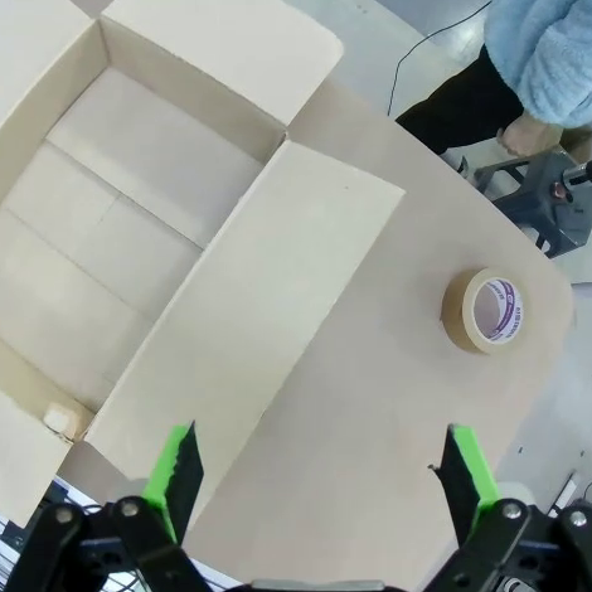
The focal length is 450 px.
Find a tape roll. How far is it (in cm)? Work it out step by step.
Location: (481, 304)
Endpoints: (483, 268), (483, 353)
Size in the image = 353 - 268 = 85 px
Physical size ~ 10.2 cm
Depth = focal length * physical size / size in the image = 450 * 10.2 / 85 = 54.0 cm
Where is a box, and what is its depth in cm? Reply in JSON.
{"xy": [135, 258], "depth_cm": 47.3}
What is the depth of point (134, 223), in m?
0.47
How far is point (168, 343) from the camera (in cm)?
38.3
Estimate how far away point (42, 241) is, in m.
0.45
